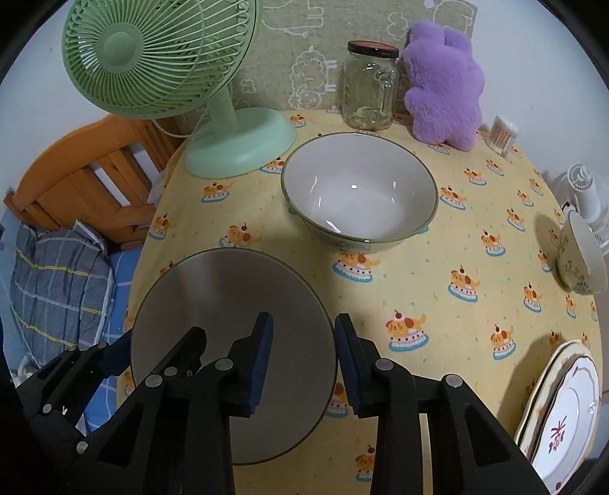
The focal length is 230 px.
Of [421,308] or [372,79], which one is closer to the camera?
[421,308]

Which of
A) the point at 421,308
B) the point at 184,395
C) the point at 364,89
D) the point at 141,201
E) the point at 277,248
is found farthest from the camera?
the point at 141,201

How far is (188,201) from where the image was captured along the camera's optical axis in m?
0.261

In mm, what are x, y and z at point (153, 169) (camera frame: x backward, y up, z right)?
(-431, 211, -343)

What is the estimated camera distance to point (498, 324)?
168 millimetres

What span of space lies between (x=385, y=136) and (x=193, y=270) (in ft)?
1.062

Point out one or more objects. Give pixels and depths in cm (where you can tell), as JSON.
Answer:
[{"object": "purple plush toy", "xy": [442, 84], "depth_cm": 21.6}, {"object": "yellow cake-print tablecloth", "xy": [438, 267], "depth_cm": 20.3}, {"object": "wide grey bowl", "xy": [221, 301], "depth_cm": 14.7}, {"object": "small flowered bowl", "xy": [582, 255]}, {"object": "glass jar", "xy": [371, 88]}, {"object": "cotton-swab box", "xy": [504, 133]}]

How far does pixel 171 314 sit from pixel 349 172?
7.65 inches

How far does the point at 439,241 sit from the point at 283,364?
19.5 centimetres

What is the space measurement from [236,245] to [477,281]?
0.251 m

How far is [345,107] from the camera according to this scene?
30.0 centimetres

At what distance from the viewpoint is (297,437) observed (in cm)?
9.1

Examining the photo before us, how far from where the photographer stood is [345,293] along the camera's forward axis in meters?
0.198

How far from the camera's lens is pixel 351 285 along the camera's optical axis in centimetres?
20.1

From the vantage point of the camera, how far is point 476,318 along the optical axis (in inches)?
6.89

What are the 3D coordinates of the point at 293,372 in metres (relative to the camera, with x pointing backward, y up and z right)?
(-0.121, -0.063, -0.005)

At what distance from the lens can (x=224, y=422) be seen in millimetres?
55

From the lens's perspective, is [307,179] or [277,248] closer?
[307,179]
